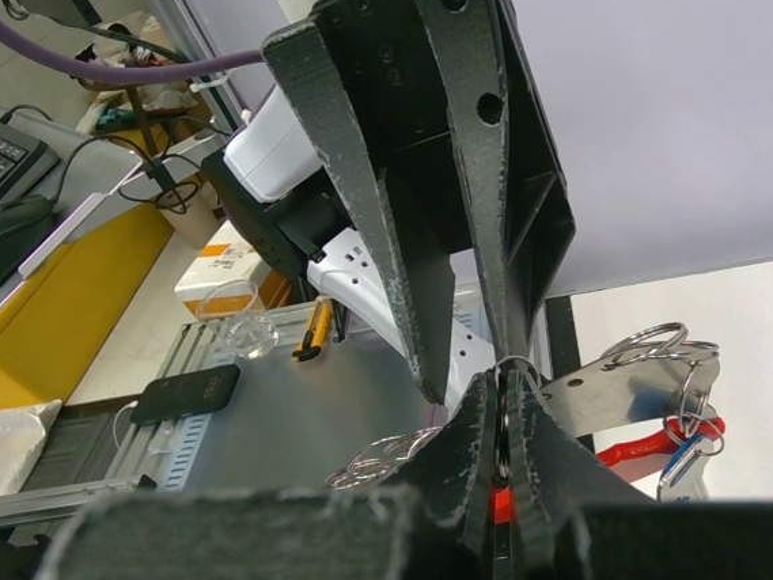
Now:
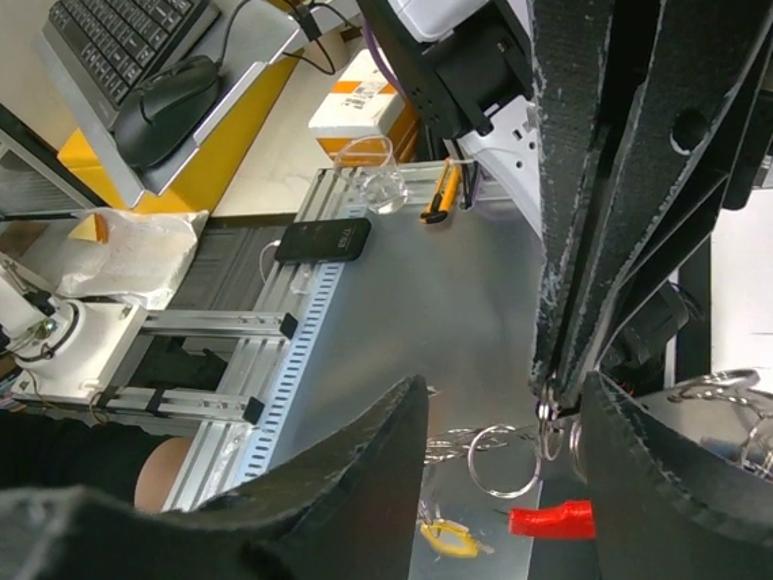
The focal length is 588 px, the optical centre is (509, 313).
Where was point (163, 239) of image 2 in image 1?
[2, 439]
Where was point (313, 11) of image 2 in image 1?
[165, 162]
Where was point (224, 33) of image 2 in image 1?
[61, 174]
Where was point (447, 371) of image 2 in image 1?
hidden
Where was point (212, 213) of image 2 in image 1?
[66, 402]
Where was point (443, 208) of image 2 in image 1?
[316, 344]
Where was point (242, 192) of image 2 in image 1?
[103, 375]
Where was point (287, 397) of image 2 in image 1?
hidden
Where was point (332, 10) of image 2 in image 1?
[185, 159]
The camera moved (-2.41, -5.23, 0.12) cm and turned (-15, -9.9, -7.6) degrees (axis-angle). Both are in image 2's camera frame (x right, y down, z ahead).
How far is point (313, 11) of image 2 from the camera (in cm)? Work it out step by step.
Same point in image 1: (165, 162)
Lens distortion: small
Without the rotation = (165, 162) rotated by (15, 9.9, 7.6) degrees = (293, -38)
Parallax in y = -38 - 11 = -49 px
Pixels from centre = -38 - 313 = -351 px
Depth = (focal length * move down - pixels from centre * move ahead) / parallax = (588 * (-5.23) - (-351) * 0.12) / (-49) = (-3075.24 - (-42.12)) / (-49) = -3033.12 / (-49) = 61.9 cm
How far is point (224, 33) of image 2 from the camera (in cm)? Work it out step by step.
Same point in image 1: (61, 174)
Lens distortion: small
Without the rotation = (61, 174) rotated by (15, 9.9, 7.6) degrees = (197, -31)
Parallax in y = -31 - 33 = -64 px
Pixels from centre = -31 - 313 = -344 px
Depth = (focal length * move down - pixels from centre * move ahead) / parallax = (588 * (-5.23) - (-344) * 0.12) / (-64) = (-3075.24 - (-41.28)) / (-64) = -3033.96 / (-64) = 47.4 cm
